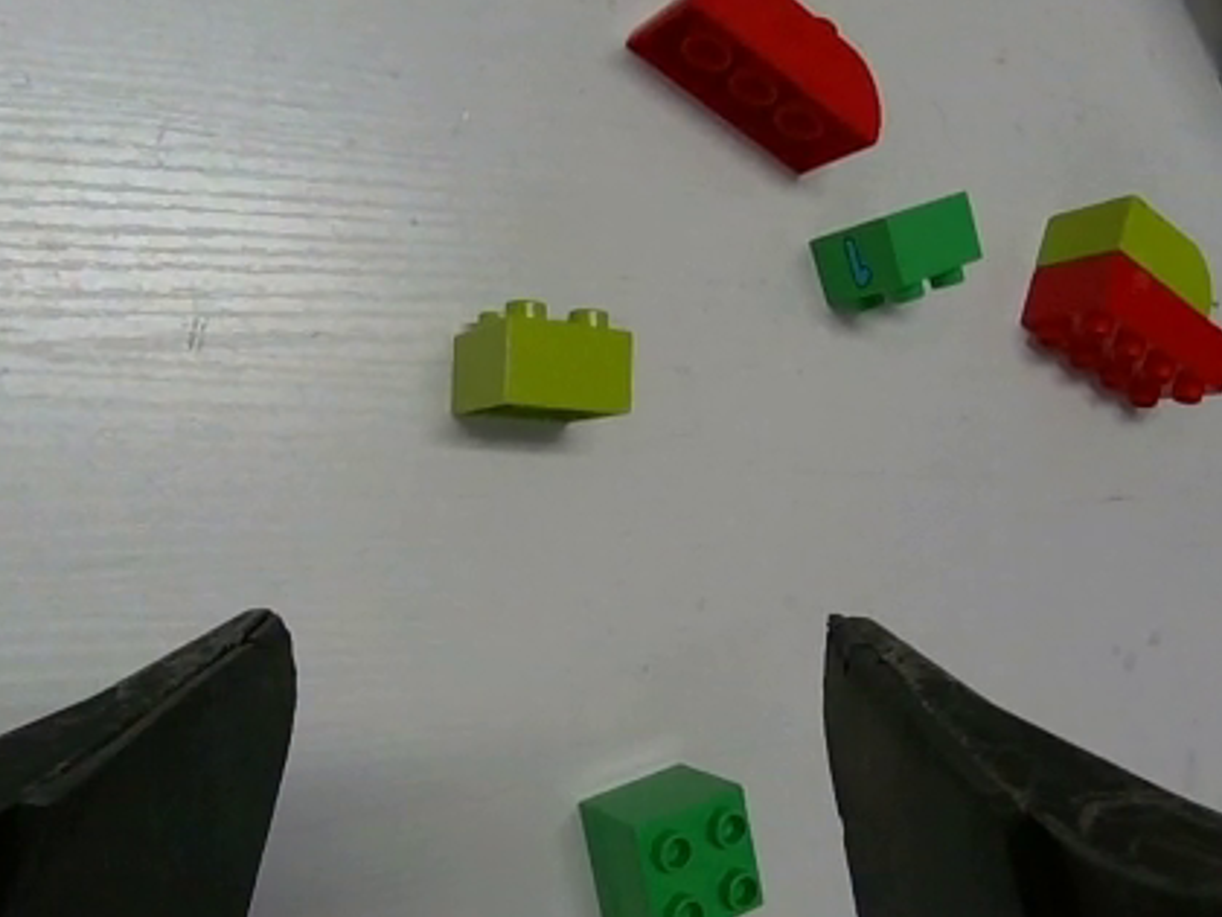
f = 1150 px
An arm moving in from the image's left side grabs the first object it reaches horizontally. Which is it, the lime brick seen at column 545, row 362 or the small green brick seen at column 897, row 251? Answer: the lime brick
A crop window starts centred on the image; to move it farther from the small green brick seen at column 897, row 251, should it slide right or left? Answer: left
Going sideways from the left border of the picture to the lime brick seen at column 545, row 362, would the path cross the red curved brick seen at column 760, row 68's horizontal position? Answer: no
